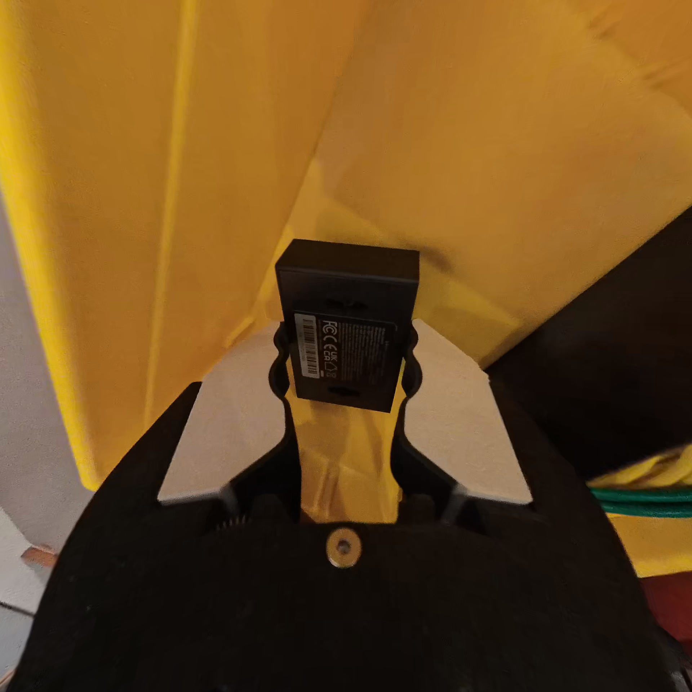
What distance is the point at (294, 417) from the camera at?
About 174mm.
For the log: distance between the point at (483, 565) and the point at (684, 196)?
About 147mm.
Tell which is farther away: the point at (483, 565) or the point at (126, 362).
The point at (126, 362).
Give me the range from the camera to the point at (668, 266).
About 100mm.
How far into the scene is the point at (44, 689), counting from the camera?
About 38mm.
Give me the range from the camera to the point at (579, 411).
About 104mm.
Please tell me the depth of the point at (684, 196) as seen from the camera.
About 106mm.
